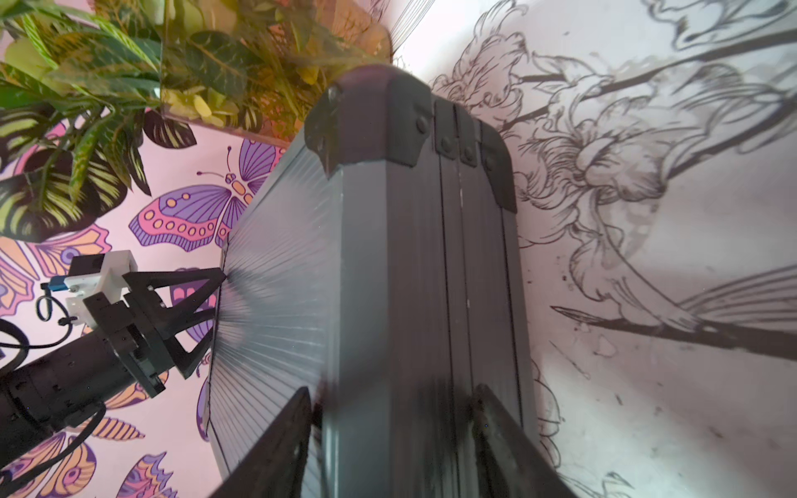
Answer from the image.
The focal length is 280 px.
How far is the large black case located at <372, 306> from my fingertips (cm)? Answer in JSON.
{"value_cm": 3.9}
